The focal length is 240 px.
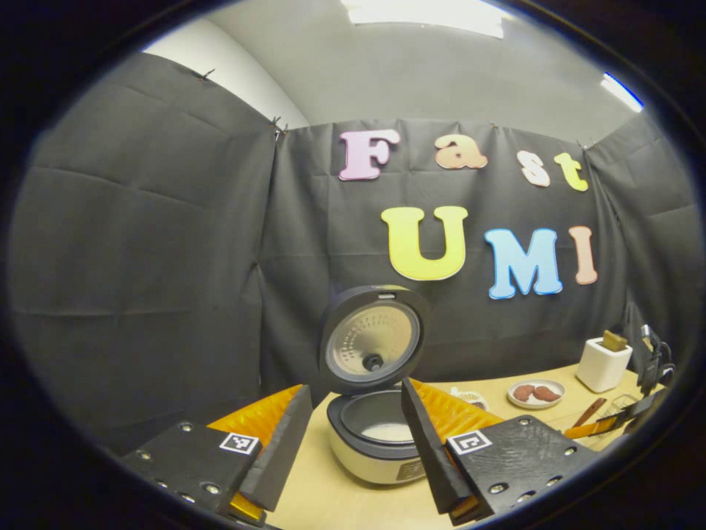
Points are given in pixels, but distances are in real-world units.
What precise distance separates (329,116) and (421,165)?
2218 mm

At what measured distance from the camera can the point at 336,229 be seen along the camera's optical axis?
96.9cm

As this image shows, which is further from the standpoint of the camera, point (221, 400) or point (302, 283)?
point (302, 283)

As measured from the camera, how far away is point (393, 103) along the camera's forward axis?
6.679ft

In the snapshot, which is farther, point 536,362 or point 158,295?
point 536,362

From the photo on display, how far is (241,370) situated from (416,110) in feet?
9.970

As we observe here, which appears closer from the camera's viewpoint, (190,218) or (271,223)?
(190,218)

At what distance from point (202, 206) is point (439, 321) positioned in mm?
1017

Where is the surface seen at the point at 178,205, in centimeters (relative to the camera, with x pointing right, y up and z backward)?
(-58.1, 22.7, -60.1)

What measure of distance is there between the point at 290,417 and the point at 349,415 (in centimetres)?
36.8

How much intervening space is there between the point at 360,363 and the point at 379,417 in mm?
152

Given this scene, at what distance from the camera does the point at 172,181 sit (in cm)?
56.5

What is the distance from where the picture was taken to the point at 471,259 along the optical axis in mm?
845

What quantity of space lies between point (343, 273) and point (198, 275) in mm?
550

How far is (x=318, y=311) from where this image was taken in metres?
0.928

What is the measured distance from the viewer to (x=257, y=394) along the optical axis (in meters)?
0.803

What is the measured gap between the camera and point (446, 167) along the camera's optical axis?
93.2 cm

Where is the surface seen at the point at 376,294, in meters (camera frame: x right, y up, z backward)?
(0.044, -0.062, -0.428)

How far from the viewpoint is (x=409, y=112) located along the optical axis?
2.139 m

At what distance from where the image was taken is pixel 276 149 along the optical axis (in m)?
1.120

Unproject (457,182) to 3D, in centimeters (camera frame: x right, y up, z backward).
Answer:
(46.2, 41.4, -90.9)

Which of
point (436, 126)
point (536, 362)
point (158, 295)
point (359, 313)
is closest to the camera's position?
point (359, 313)

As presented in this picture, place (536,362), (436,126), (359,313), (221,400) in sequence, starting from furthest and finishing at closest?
(436,126) > (536,362) > (221,400) > (359,313)
